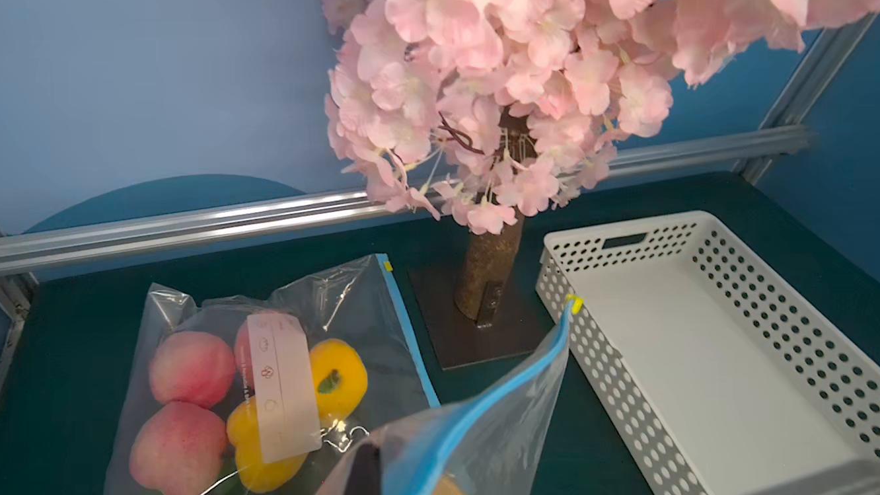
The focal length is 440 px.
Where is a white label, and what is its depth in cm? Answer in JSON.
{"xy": [280, 347], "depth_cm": 40.4}
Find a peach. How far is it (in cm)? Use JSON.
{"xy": [192, 364], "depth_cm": 39.9}
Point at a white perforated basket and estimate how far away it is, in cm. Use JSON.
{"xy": [791, 457], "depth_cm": 43.9}
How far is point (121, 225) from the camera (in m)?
0.515
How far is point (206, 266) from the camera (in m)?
0.574
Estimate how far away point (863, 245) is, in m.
0.633
